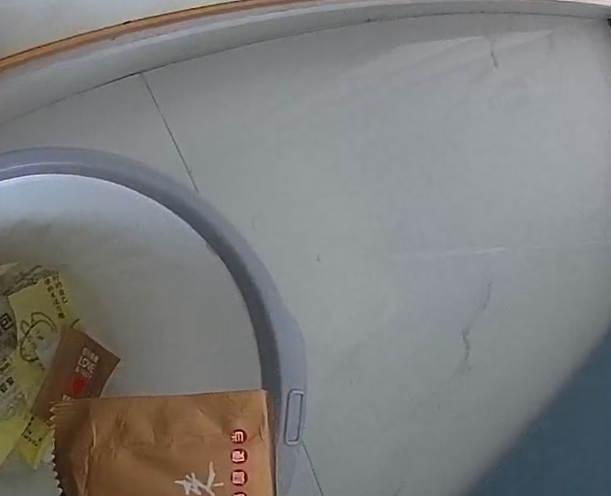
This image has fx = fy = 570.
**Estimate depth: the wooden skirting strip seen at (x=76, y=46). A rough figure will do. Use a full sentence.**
In camera coordinates, the wooden skirting strip seen at (x=76, y=46) has a depth of 32cm.

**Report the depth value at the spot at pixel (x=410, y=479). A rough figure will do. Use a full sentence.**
The camera is separated from the spot at pixel (x=410, y=479) by 62cm.

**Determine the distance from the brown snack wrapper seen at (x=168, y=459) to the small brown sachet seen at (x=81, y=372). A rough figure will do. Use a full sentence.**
Taking depth into account, the brown snack wrapper seen at (x=168, y=459) and the small brown sachet seen at (x=81, y=372) are 28cm apart.

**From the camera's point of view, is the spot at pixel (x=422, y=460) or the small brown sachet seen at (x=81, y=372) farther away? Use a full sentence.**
When the small brown sachet seen at (x=81, y=372) and the spot at pixel (x=422, y=460) are compared by camera distance, the farther is the spot at pixel (x=422, y=460).

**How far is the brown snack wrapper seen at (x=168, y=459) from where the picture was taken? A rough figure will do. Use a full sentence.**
From the viewpoint of this photo, the brown snack wrapper seen at (x=168, y=459) is 11cm away.

